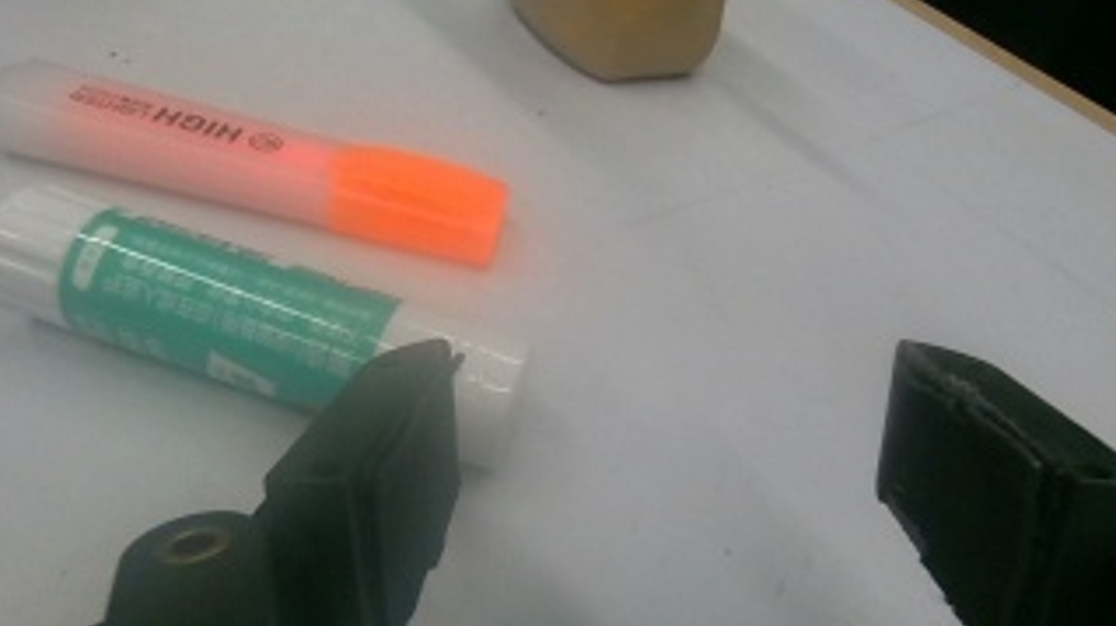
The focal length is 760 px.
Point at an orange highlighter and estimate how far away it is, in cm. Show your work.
Pixel: (222, 155)
Opposite edges: (225, 204), (246, 119)
Span in pixels = √((246 - 225)² + (204 - 119)²) = 88 px
Physical span ≈ 2.1 cm
Distance = focal length · physical span / span in pixels = 760 · 2.1 / 88 = 18.1 cm
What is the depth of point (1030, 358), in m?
0.221
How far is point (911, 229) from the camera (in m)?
0.254
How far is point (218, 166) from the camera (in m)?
0.174
